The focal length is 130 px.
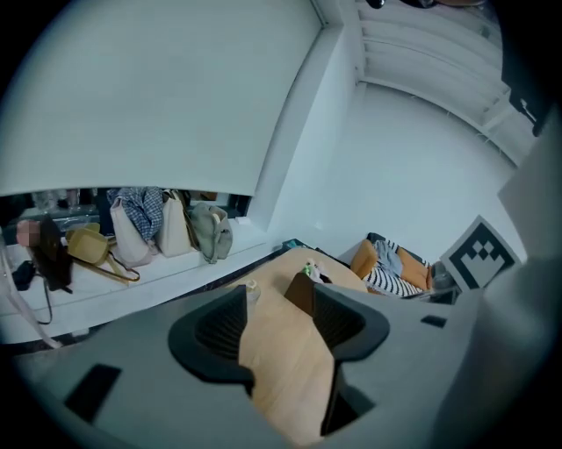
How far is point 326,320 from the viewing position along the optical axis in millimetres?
75

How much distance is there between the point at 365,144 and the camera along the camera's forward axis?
1.445 meters

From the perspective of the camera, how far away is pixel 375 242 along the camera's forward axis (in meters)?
1.423

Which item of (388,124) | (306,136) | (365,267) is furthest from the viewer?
(388,124)

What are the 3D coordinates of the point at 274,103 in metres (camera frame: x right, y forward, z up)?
(-0.044, 0.724, 0.822)

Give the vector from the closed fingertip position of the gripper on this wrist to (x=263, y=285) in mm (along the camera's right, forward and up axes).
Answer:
(-69, 336, -173)

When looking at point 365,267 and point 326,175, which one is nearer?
point 365,267

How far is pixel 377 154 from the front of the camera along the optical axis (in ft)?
4.600

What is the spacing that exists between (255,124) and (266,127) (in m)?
0.101

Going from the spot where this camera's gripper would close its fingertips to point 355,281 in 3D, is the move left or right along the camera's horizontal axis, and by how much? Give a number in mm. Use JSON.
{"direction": "right", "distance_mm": 419}

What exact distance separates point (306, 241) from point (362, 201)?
99.2 centimetres

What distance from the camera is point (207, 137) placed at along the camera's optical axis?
1.758ft

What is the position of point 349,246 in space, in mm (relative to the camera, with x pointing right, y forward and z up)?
(981, 1738, -346)

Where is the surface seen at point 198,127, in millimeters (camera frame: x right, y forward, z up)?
(-381, 473, 439)

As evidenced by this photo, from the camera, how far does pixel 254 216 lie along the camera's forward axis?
3.537 feet

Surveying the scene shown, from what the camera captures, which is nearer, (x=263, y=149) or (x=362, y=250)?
(x=263, y=149)

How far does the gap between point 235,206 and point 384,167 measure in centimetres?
185.0

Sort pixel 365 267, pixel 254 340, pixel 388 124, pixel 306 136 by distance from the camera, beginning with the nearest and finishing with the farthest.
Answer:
pixel 254 340 → pixel 306 136 → pixel 365 267 → pixel 388 124

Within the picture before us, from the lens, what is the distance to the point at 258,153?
86.0 cm

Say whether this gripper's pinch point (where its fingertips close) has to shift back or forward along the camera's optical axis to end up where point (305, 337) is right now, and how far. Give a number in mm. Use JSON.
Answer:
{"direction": "forward", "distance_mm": 199}

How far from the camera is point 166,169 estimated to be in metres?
0.452

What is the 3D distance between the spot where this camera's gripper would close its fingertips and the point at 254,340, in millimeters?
291

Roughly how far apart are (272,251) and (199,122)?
1188mm

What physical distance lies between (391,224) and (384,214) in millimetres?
170

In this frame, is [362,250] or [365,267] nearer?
[365,267]

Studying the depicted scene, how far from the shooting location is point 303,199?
53.22 inches

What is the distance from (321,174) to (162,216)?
1533 mm
